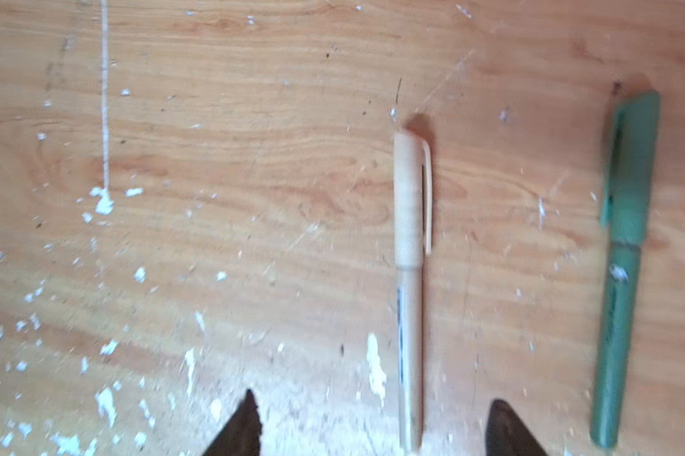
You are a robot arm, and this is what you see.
Q: If the camera were centred on the olive green pen at x=636, y=116 and should pan to centre the beige pen at x=413, y=155, which pan direction would be an error, right or left?
A: left B: right
A: B
Q: If a robot used the beige pen at x=413, y=155's position as its estimate of where the olive green pen at x=636, y=116 is, which way would that estimate be off in the image, left or right?
A: right B: left
A: B
